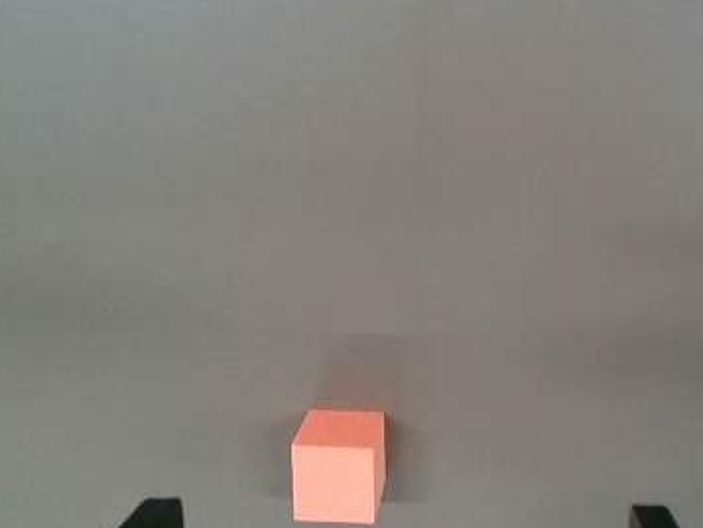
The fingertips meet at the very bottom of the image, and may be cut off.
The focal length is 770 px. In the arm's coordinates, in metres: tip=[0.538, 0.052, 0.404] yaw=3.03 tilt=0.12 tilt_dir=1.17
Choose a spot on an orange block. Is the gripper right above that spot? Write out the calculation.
Orange block: pixel (337, 446)
Spot straight below the gripper: (461, 196)
Offset right in the image ≈ -0.093 m
Offset up in the image ≈ -0.176 m
Image right, in the arm's axes = (cos(yaw), sin(yaw)) = (cos(3.03), sin(3.03)) = (-0.994, 0.111)
Image up, in the arm's axes = (-sin(yaw), cos(yaw)) = (-0.111, -0.994)
Move = offset right × image right + offset up × image up = -0.093 × (-0.994, 0.111) + (-0.176) × (-0.111, -0.994) = (0.112, 0.165) m
New position = tip + move = (0.538, 0.052) + (0.112, 0.165) = (0.650, 0.217) m
Distance to move = √(0.112² + 0.165²) = 0.199 m
Lined up (within 0.02 m)? 0.199 ≥ 0.02, so no
